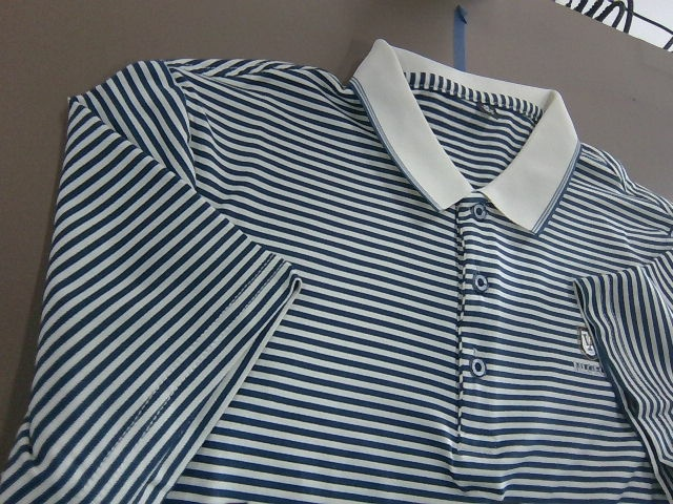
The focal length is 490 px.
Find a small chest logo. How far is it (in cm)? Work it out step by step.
Position in the image: (587, 347)
Edge pixels: (581, 327), (591, 358)
Size in pixels = sqrt((591 - 581)^2 + (358 - 327)^2) = 33 px
Real size: about 2.1 cm
Distance from the camera = focal length * real size / size in pixels = 490 * 2.1 / 33 = 31.2 cm
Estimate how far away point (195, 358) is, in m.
0.223
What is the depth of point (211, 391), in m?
0.221
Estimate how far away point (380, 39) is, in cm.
33.9
